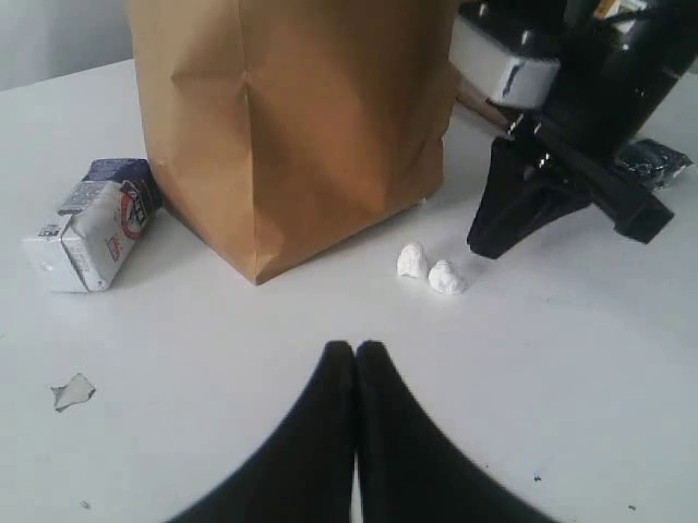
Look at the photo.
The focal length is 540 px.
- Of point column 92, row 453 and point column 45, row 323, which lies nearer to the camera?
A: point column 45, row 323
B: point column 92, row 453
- B
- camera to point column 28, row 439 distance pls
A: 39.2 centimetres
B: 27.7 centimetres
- B
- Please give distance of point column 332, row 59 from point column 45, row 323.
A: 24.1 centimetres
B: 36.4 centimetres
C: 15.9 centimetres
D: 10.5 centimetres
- A
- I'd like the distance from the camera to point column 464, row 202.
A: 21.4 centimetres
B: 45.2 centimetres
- B
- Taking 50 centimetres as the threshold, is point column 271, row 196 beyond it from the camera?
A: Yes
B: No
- B
